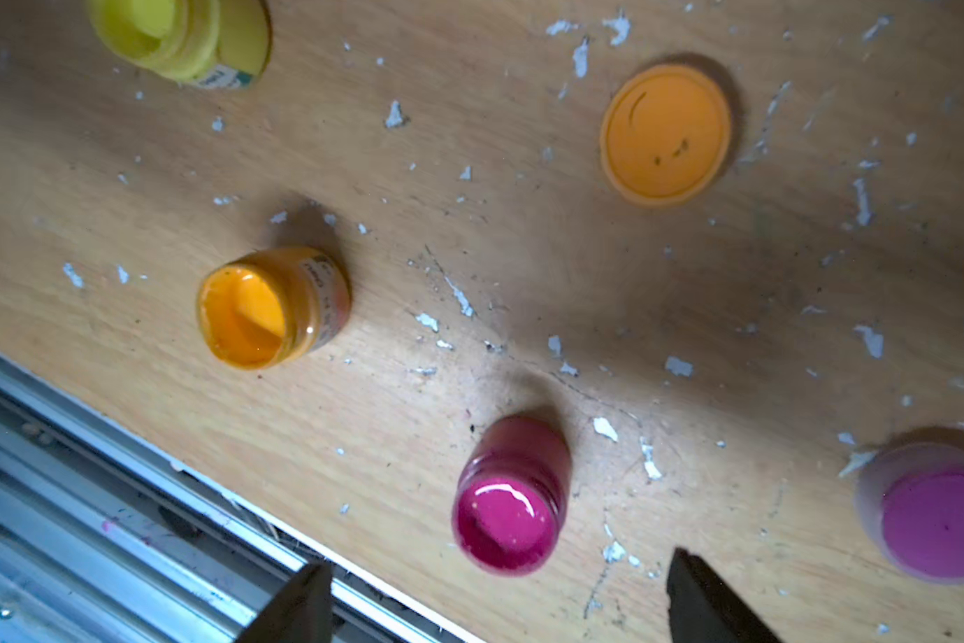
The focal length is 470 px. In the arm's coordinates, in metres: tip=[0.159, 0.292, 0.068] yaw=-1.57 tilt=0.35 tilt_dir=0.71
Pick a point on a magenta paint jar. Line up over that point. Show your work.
Magenta paint jar: pixel (511, 500)
Going straight down, the gripper lands at: (521, 489)
Offset right in the picture ≈ -0.003 m
Offset up in the picture ≈ -0.003 m
Picture right, in the arm's axes = (cos(yaw), sin(yaw)) = (cos(-1.57), sin(-1.57)) = (0.001, -1.000)
Picture up, in the arm's axes = (-sin(yaw), cos(yaw)) = (1.000, 0.001)
Move = offset right × picture right + offset up × picture up = -0.003 × (0.001, -1.000) + (-0.003) × (1.000, 0.001) = (-0.003, 0.003) m
Goal = tip + move = (0.159, 0.292) + (-0.003, 0.003) = (0.156, 0.295) m
Length of the move = √((-0.003)² + 0.003²) = 0.004 m
Already lined up (within 0.02 m)? 0.004 < 0.02, so yes
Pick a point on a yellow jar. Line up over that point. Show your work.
Yellow jar: pixel (273, 301)
Going straight down, the gripper lands at: (521, 489)
Offset right in the picture ≈ -0.073 m
Offset up in the picture ≈ 0.046 m
Picture right, in the arm's axes = (cos(yaw), sin(yaw)) = (cos(-1.57), sin(-1.57)) = (0.001, -1.000)
Picture up, in the arm's axes = (-sin(yaw), cos(yaw)) = (1.000, 0.001)
Move = offset right × picture right + offset up × picture up = -0.073 × (0.001, -1.000) + 0.046 × (1.000, 0.001) = (0.046, 0.073) m
Goal = tip + move = (0.159, 0.292) + (0.046, 0.073) = (0.205, 0.365) m
Length of the move = √(0.046² + 0.073²) = 0.086 m
Already lined up (within 0.02 m)? 0.086 ≥ 0.02, so no
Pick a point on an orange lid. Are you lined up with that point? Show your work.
Orange lid: pixel (670, 115)
Going straight down, the gripper lands at: (521, 489)
Offset right in the picture ≈ 0.033 m
Offset up in the picture ≈ 0.092 m
Picture right, in the arm's axes = (cos(yaw), sin(yaw)) = (cos(-1.57), sin(-1.57)) = (0.001, -1.000)
Picture up, in the arm's axes = (-sin(yaw), cos(yaw)) = (1.000, 0.001)
Move = offset right × picture right + offset up × picture up = 0.033 × (0.001, -1.000) + 0.092 × (1.000, 0.001) = (0.092, -0.033) m
Goal = tip + move = (0.159, 0.292) + (0.092, -0.033) = (0.251, 0.259) m
Length of the move = √(0.092² + (-0.033)²) = 0.098 m
Lined up (within 0.02 m)? 0.098 ≥ 0.02, so no
